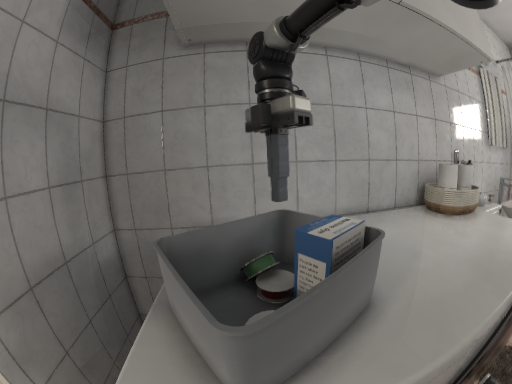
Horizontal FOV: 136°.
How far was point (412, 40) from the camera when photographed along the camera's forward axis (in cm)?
48.2

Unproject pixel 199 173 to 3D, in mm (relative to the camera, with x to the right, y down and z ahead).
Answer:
(-184, -60, 688)

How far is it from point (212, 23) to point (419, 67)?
0.902 meters

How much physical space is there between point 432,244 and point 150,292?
3.225 ft

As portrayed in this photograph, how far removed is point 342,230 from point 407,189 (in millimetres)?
761

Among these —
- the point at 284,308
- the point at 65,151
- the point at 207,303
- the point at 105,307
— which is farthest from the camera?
the point at 105,307

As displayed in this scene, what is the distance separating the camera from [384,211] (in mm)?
767

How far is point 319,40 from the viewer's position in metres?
0.610

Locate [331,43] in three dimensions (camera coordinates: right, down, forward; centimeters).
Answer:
(27.4, -53.9, 62.3)

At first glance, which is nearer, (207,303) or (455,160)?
(207,303)

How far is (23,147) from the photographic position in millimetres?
270

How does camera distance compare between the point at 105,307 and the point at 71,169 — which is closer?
the point at 71,169

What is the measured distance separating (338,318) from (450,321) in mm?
192

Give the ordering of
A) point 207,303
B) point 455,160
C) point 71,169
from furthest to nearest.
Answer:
point 455,160
point 71,169
point 207,303

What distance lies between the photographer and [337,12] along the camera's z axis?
0.671ft

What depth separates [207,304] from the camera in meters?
0.311

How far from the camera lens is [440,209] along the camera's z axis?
2.074 feet

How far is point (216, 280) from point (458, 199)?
2.877ft

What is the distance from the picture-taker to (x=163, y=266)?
25.0 centimetres

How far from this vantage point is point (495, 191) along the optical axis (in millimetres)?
888

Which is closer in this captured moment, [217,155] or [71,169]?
[71,169]

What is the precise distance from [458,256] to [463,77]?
1.200m

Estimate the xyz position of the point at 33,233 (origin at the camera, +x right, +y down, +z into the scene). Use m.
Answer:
(-0.503, 0.094, 0.296)
